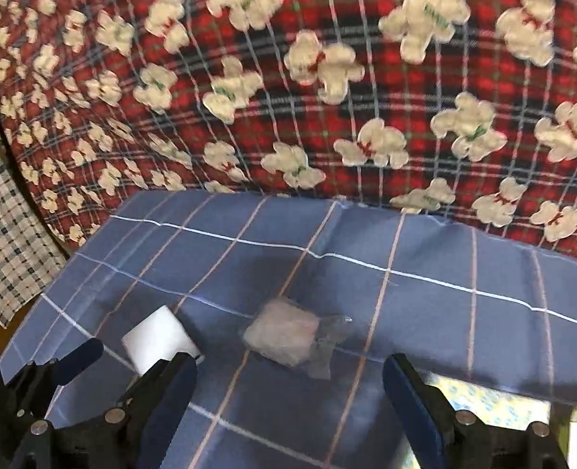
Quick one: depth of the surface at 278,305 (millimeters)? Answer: 237 millimeters.
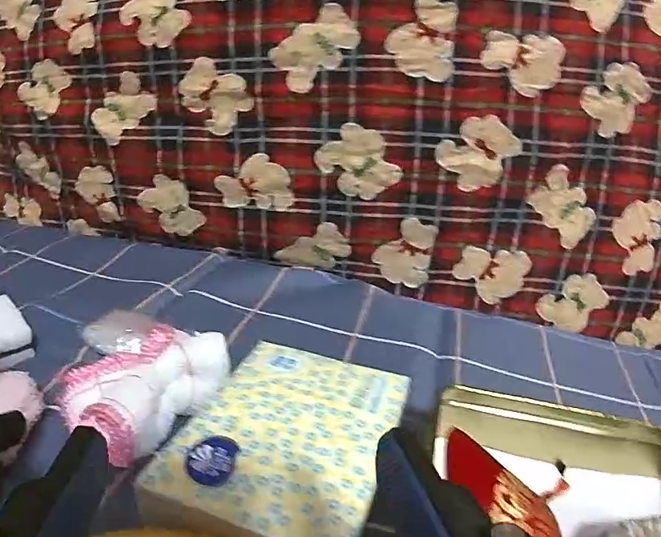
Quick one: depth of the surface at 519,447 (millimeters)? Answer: 275 millimeters.
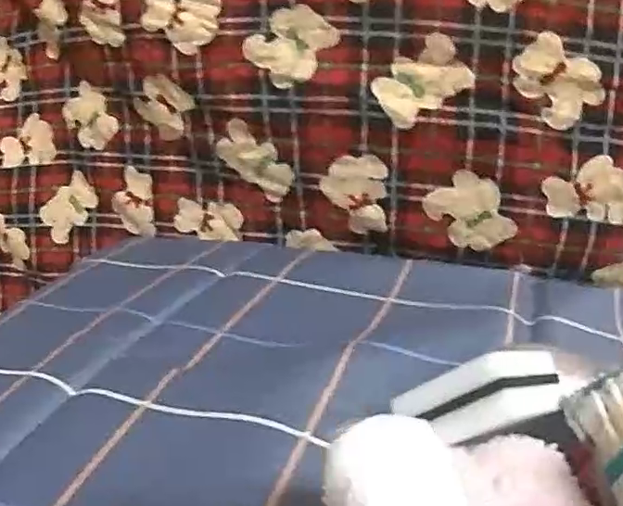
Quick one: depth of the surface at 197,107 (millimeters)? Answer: 499 millimeters.
